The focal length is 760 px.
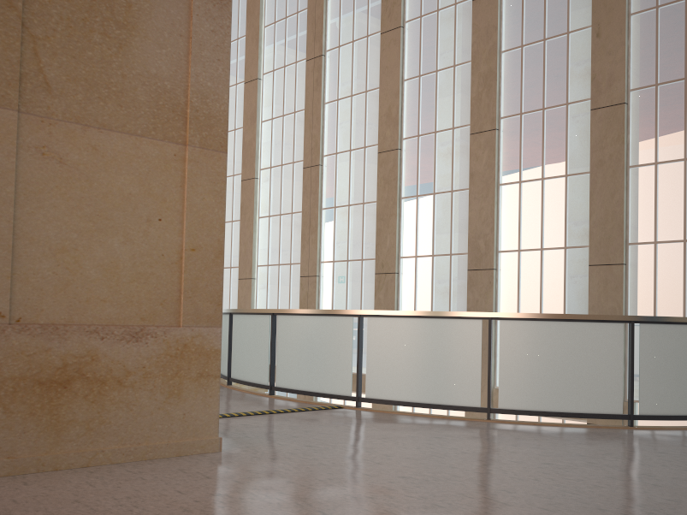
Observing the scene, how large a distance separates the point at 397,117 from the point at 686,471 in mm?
14840

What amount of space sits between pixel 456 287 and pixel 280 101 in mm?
9950

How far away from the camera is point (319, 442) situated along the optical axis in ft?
31.5

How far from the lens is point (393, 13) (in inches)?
870

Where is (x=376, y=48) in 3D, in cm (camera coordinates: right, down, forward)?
(98, -616, 2267)

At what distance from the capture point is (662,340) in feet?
39.9

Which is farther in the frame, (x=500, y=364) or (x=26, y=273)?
(x=500, y=364)

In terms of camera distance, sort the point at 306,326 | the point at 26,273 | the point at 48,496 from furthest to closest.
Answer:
the point at 306,326, the point at 26,273, the point at 48,496

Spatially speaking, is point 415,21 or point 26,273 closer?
point 26,273

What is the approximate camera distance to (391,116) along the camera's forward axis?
21.8 metres

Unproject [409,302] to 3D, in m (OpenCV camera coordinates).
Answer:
(1.82, 1.25, 20.98)

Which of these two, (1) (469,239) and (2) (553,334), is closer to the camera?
(2) (553,334)

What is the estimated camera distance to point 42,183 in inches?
294

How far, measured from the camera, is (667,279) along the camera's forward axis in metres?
15.9

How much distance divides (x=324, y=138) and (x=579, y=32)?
8737 millimetres

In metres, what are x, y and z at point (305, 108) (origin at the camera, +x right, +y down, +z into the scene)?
(-1.25, -4.81, 24.64)

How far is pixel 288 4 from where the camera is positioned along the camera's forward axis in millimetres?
25912

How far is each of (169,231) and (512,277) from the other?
11.9 m

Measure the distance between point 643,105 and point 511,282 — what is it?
4.96m

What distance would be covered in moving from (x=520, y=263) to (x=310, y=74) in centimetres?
1006

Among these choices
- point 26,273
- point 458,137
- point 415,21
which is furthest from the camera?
point 415,21

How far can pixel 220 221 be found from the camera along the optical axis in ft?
29.2

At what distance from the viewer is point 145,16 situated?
838cm
